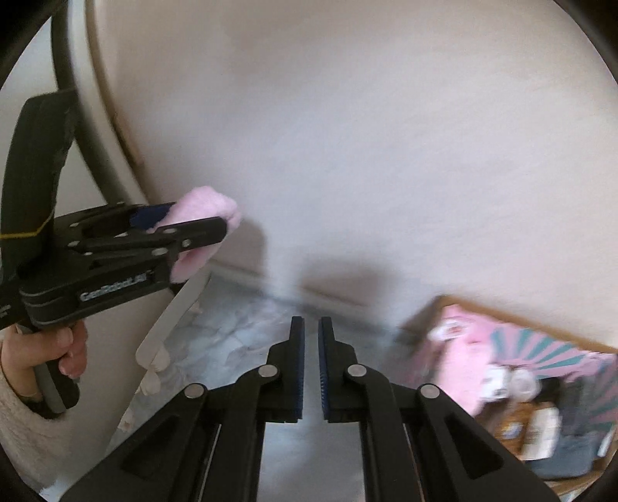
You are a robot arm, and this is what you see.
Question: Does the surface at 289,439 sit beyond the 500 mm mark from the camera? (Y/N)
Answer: N.

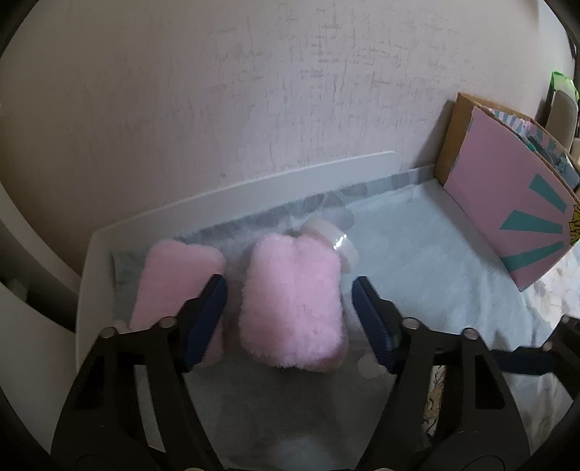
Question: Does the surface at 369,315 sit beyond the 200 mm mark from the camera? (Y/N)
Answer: N.

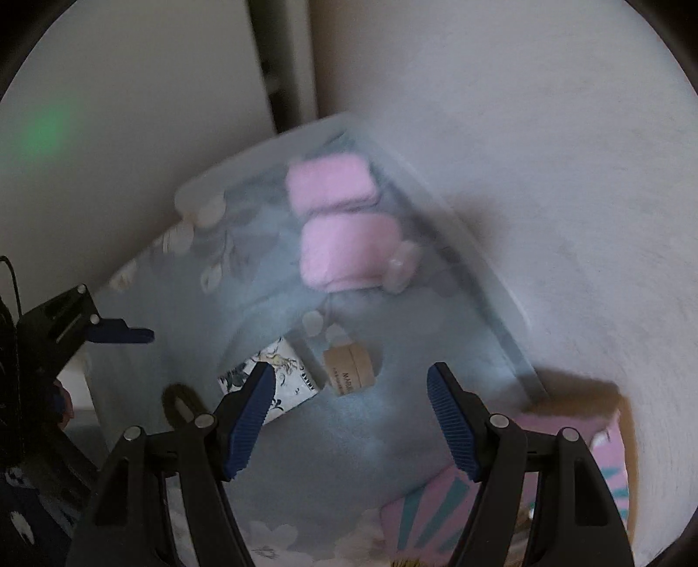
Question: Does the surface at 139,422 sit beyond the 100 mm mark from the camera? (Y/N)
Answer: Y.

